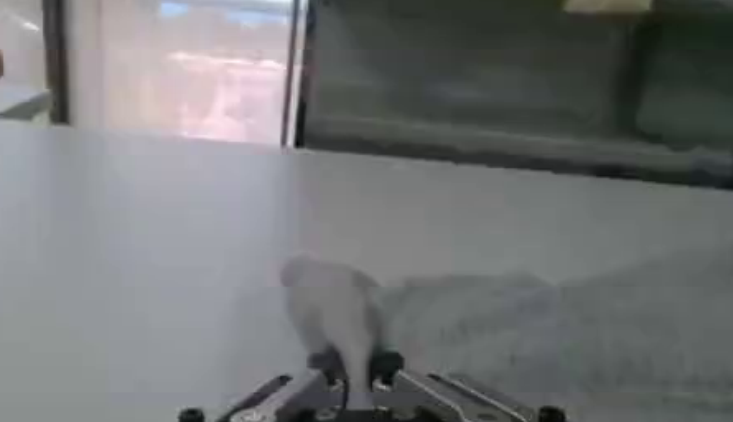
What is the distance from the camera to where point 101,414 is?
187 mm

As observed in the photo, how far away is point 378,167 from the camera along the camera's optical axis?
0.57m

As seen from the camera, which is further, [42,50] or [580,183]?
[42,50]

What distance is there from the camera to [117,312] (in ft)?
0.82

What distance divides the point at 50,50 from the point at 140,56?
260 millimetres

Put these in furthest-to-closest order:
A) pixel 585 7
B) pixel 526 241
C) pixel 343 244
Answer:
1. pixel 585 7
2. pixel 526 241
3. pixel 343 244

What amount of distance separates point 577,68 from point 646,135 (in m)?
0.27

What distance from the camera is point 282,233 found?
0.37 m

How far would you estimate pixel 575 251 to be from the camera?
425 mm

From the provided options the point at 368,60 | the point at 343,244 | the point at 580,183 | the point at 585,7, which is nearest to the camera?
the point at 343,244

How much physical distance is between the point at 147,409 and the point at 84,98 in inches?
65.54

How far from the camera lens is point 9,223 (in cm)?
31.8

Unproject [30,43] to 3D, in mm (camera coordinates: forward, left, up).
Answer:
(1542, 999, 498)

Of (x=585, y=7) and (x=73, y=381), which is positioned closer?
(x=73, y=381)

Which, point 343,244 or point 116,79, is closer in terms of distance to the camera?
point 343,244

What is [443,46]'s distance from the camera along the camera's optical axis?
149.8cm

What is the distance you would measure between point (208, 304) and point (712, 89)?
1382 mm

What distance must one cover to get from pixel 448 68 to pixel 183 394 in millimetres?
1423

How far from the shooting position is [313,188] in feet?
1.55

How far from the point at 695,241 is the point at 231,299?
0.42 m

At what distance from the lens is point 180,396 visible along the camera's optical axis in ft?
0.67

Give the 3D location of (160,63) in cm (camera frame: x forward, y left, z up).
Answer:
(159.4, 61.9, 44.2)

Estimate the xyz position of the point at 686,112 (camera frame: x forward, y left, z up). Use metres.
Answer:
(1.371, -0.761, 0.233)
